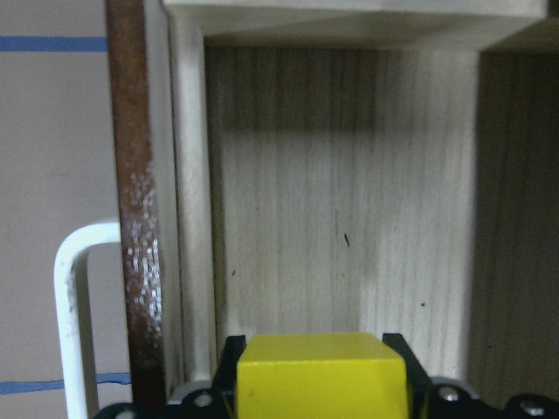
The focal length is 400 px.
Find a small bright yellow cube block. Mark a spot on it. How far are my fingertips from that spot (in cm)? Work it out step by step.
Where the fingertips would meet: at (313, 356), depth ≈ 16.0 cm
Small bright yellow cube block: at (341, 375), depth ≈ 12.8 cm
Ahead = object depth - fingertip depth = 12.8 - 16.0 = -3.2 cm
Right of the fingertips ≈ 0.6 cm
Down from the fingertips ≈ -0.5 cm
Total distance = √(ahead² + right² + down²) = √((-3.2)² + 0.6² + (-0.5)²) = 3.3 cm
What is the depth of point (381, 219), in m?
0.201
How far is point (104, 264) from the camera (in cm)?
29.4
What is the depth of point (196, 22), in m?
0.134
